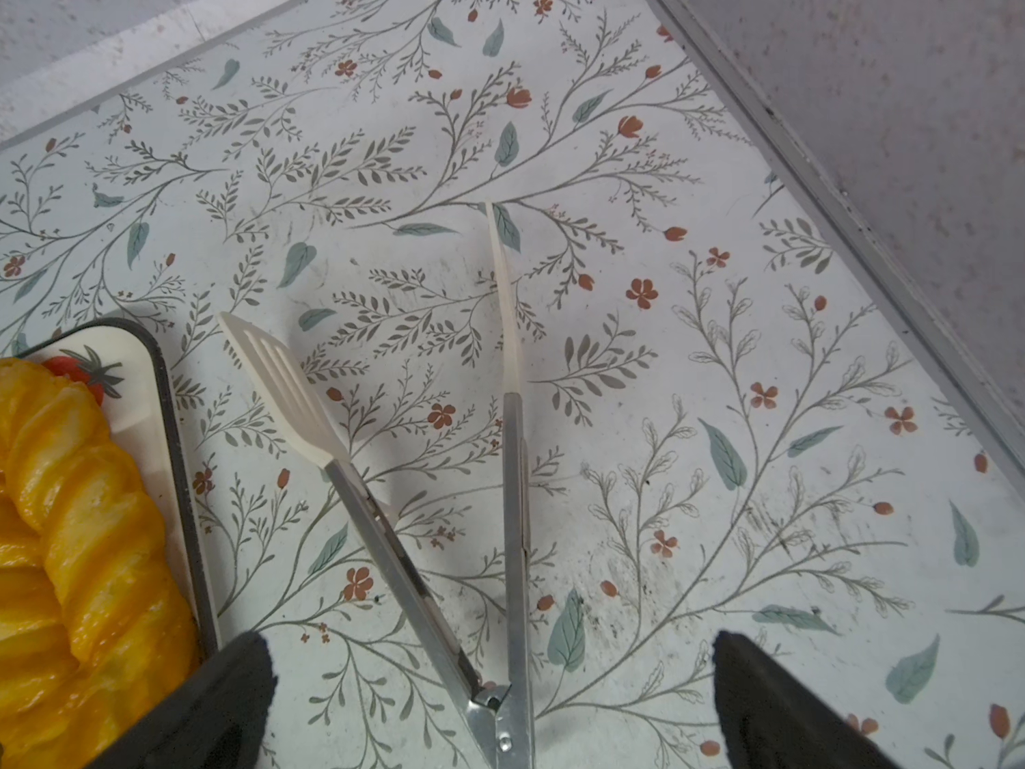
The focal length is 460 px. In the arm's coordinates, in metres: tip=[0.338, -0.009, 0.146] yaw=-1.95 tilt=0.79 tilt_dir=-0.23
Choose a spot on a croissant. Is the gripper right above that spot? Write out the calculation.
Croissant: pixel (27, 454)
Going straight down, the gripper lands at: (525, 609)
Gap right in the picture ≈ -0.244 m
Gap up in the picture ≈ 0.065 m
Picture right, in the arm's axes = (cos(yaw), sin(yaw)) = (cos(-1.95), sin(-1.95)) = (-0.370, -0.929)
Picture up, in the arm's axes = (-sin(yaw), cos(yaw)) = (0.929, -0.370)
Move = gap right * picture right + gap up * picture up = -0.244 * (-0.370, -0.929) + 0.065 * (0.929, -0.370) = (0.151, 0.203) m
New position = tip + move = (0.338, -0.009) + (0.151, 0.203) = (0.489, 0.194) m
Length of the move = sqrt(0.151^2 + 0.203^2) = 0.253 m
Lined up (within 0.02 m)? 0.253 >= 0.02, so no
